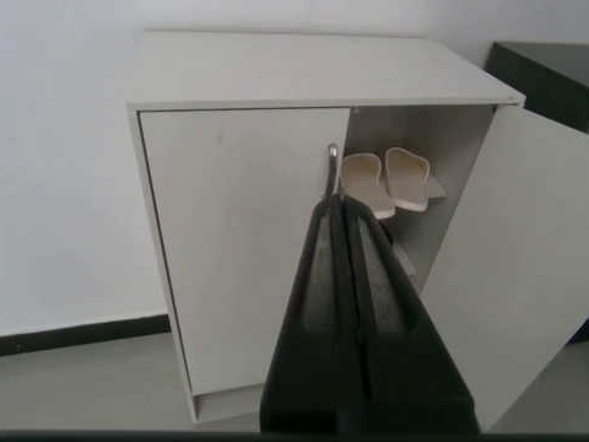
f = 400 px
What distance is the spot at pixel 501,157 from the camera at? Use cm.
Maybe 54.0 cm.
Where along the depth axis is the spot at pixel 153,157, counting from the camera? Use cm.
Close to 42.3 cm.
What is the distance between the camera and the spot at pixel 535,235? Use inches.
Close to 21.1 in.
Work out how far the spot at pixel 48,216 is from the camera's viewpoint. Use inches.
Looks like 28.9 in.
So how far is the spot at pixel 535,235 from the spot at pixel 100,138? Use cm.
~68.1 cm
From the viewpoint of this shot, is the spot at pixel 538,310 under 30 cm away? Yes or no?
No.
